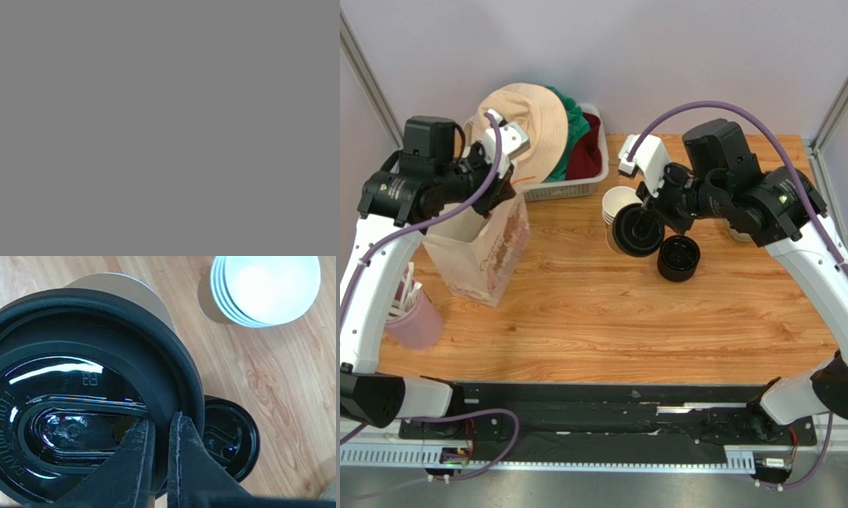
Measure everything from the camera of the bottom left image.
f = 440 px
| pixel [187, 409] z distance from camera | 15.2 centimetres |
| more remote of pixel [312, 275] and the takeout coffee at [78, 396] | pixel [312, 275] |
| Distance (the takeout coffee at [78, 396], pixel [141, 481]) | 5.9 centimetres |
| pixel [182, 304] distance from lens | 49.4 centimetres |
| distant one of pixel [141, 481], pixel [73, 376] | pixel [73, 376] |
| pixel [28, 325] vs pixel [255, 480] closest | pixel [28, 325] |
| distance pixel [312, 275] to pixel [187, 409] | 28.7 centimetres |
